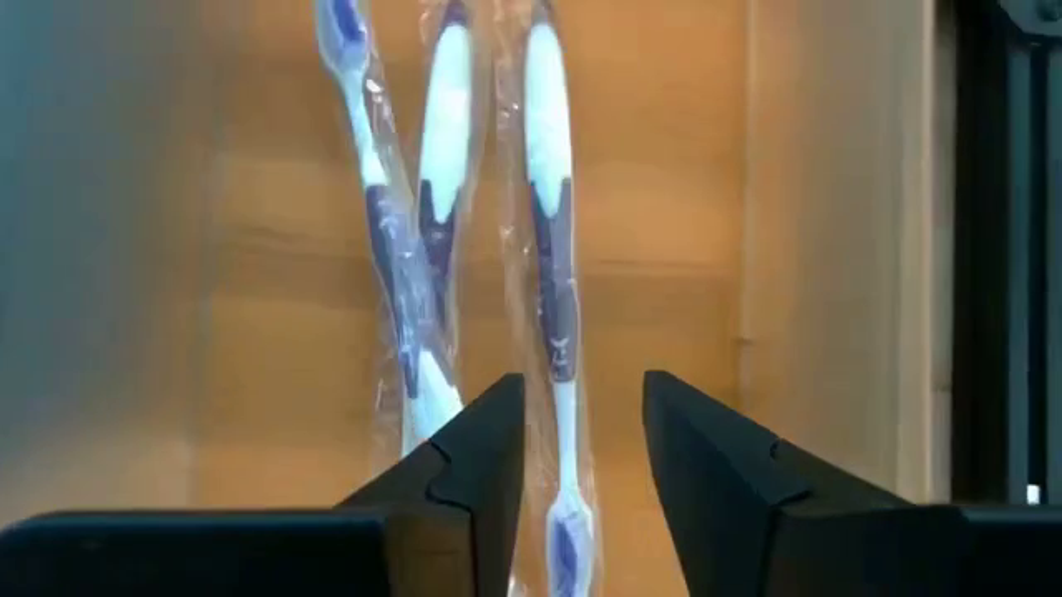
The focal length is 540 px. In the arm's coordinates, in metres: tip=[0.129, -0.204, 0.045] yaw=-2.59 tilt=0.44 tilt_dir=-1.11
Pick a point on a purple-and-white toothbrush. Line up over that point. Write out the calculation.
Purple-and-white toothbrush: at (448, 106)
Where the gripper would land: (567, 374)
Offset right in the picture ≈ -0.037 m
Offset up in the picture ≈ 0.081 m
Picture right, in the arm's axes = (cos(yaw), sin(yaw)) = (cos(-2.59), sin(-2.59)) = (-0.852, -0.524)
Picture up, in the arm's axes = (-sin(yaw), cos(yaw)) = (0.524, -0.852)
Move = offset right × picture right + offset up × picture up = -0.037 × (-0.852, -0.524) + 0.081 × (0.524, -0.852) = (0.074, -0.050) m
Goal = tip + move = (0.129, -0.204) + (0.074, -0.050) = (0.203, -0.254) m
Distance to move = √(0.074² + (-0.050)²) = 0.089 m
Lined up before the move (within 0.02 m)? 0.089 ≥ 0.02, so no
